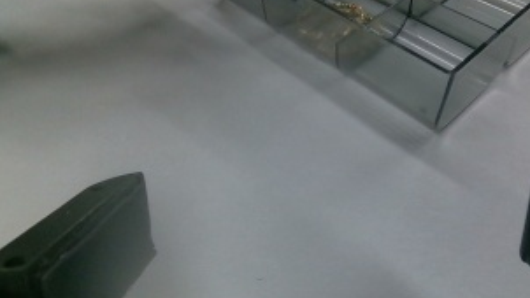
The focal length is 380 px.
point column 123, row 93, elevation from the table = 0.0 cm.
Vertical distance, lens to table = 15.0 cm.
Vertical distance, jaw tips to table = 5.3 cm.
